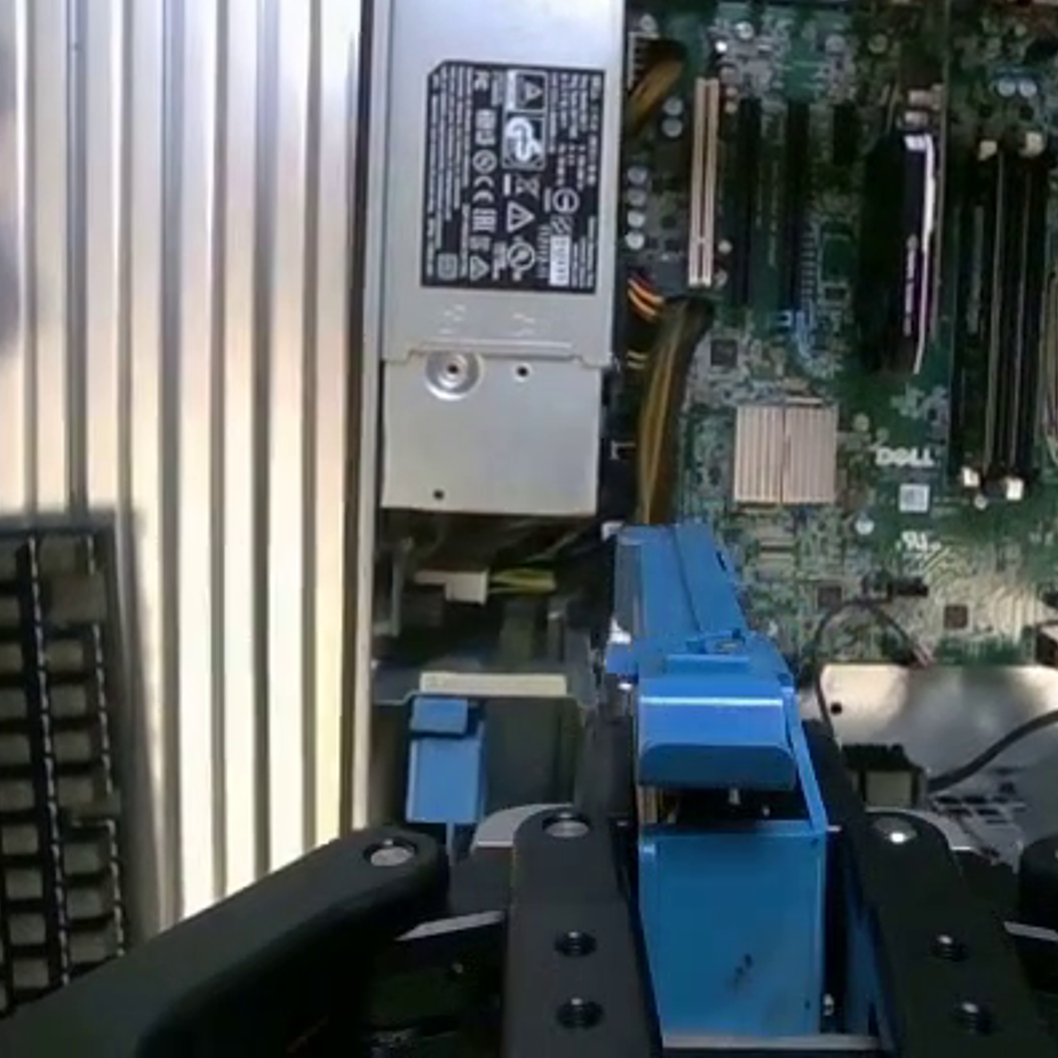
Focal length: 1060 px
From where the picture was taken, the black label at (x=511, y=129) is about 30.2 cm away.
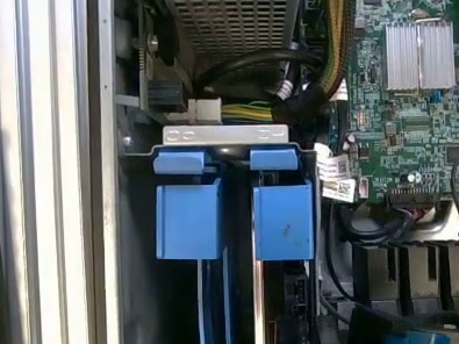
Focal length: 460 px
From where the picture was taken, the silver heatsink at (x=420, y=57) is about 29.4 cm away.
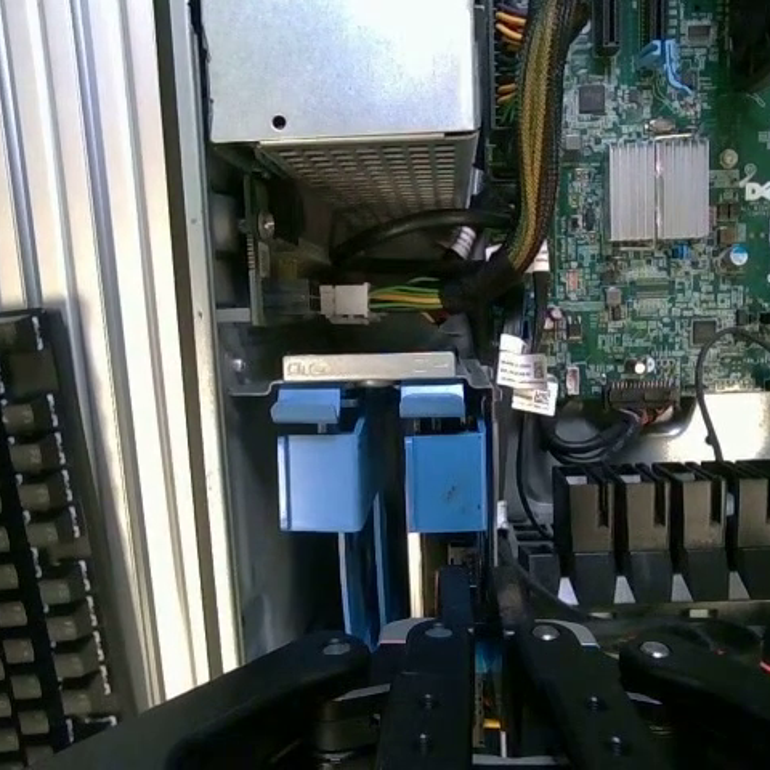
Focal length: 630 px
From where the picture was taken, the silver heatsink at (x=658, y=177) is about 28.1 cm away.
